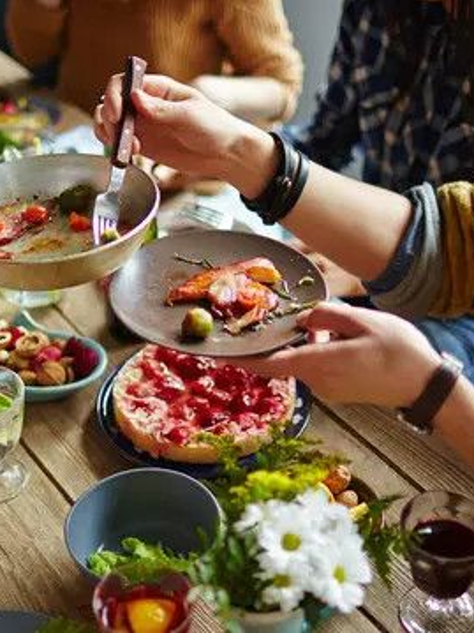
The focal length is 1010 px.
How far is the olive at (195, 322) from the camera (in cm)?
143.8
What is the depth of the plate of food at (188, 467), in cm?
148.1
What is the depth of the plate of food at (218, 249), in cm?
152.4
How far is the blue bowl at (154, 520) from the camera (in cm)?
131.3
